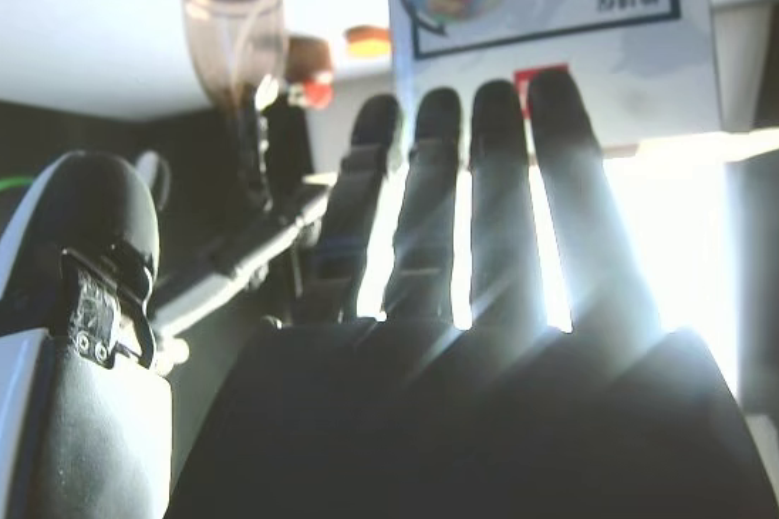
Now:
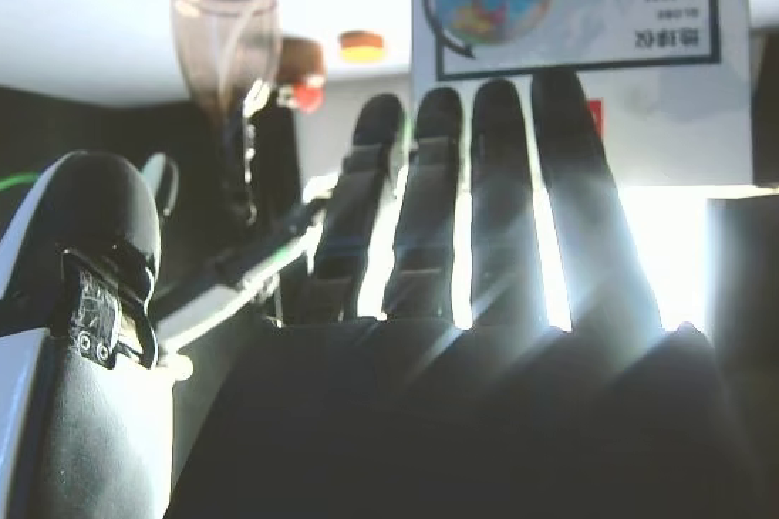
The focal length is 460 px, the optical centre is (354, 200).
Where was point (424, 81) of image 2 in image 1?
[404, 63]
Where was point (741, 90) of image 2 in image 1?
[702, 43]
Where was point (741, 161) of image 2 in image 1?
[708, 108]
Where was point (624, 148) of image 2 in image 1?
[593, 108]
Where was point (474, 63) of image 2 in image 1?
[447, 40]
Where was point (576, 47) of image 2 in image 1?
[541, 16]
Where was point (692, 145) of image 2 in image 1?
[658, 100]
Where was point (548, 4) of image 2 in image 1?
out of view
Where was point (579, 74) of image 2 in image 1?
[546, 42]
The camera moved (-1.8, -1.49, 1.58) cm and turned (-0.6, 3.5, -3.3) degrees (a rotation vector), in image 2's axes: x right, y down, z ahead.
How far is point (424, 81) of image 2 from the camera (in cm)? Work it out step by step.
Match in image 1: (404, 63)
Lens distortion: small
With the camera's turn undone = (404, 63) rotated by (0.6, -3.5, 3.3) degrees = (384, 61)
Disparity in x = 384 - 424 = -40 px
Pixels from centre = 384 - 354 = 30 px
Depth = (focal length * move right - pixels from centre * move ahead) / disparity = (460 * (-1.8) - 30 * 1.58) / (-40) = (-828 - 47.4) / (-40) = -875.4 / (-40) = 21.9 cm
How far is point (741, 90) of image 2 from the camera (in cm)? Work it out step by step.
Match in image 1: (702, 43)
Lens distortion: small
With the camera's turn undone = (702, 43) rotated by (0.6, -3.5, 3.3) degrees = (669, 63)
Disparity in x = 669 - 741 = -72 px
Pixels from centre = 669 - 354 = 315 px
Depth = (focal length * move right - pixels from centre * move ahead) / disparity = (460 * (-1.8) - 315 * 1.58) / (-72) = (-828 - 497.7) / (-72) = -1325.7 / (-72) = 18.4 cm
